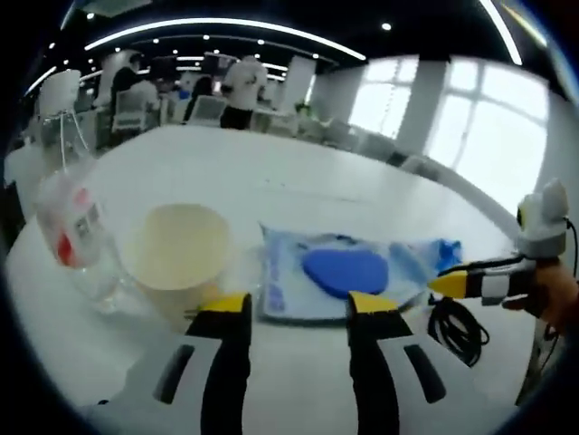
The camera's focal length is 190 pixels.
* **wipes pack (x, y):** x=338, y=276
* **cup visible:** True
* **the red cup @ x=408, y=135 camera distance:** Not found
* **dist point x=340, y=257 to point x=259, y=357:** 5.6 inches
